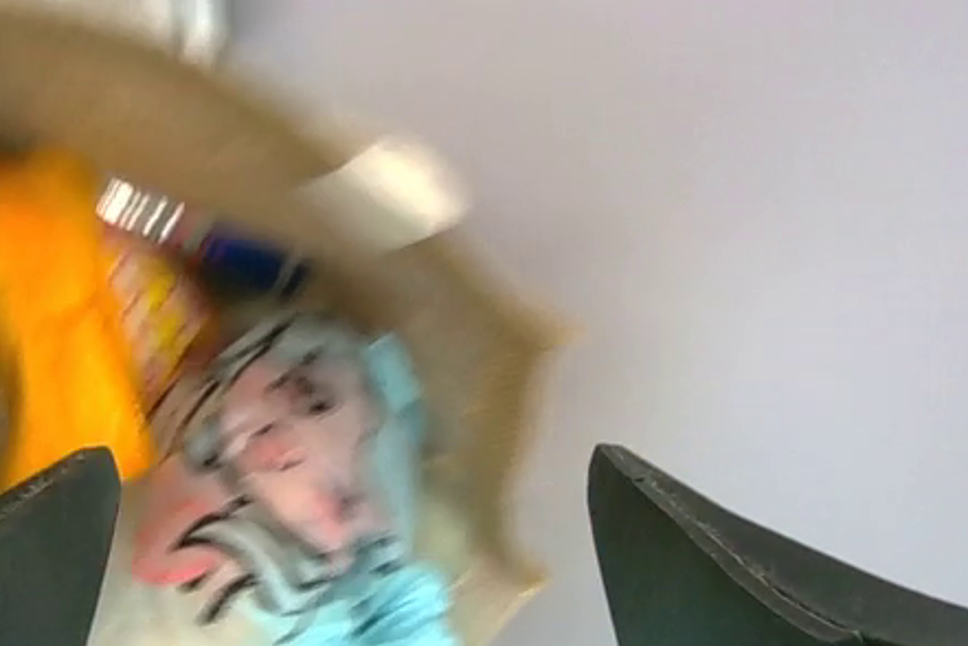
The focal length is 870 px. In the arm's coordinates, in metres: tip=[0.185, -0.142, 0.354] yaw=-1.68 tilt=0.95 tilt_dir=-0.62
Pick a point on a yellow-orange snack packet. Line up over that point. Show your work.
Yellow-orange snack packet: pixel (49, 361)
Where the gripper would land: (59, 372)
Offset right in the picture ≈ -0.002 m
Offset up in the picture ≈ 0.004 m
Picture right, in the arm's axes = (cos(yaw), sin(yaw)) = (cos(-1.68), sin(-1.68)) = (-0.109, -0.994)
Picture up, in the arm's axes = (-sin(yaw), cos(yaw)) = (0.994, -0.109)
Move = offset right * picture right + offset up * picture up = -0.002 * (-0.109, -0.994) + 0.004 * (0.994, -0.109) = (0.004, 0.002) m
Target = tip + move = (0.185, -0.142) + (0.004, 0.002) = (0.189, -0.140) m
Distance to move = sqrt(0.004^2 + 0.002^2) = 0.004 m
Lined up before the move (within 0.02 m)? 0.004 < 0.02, so yes
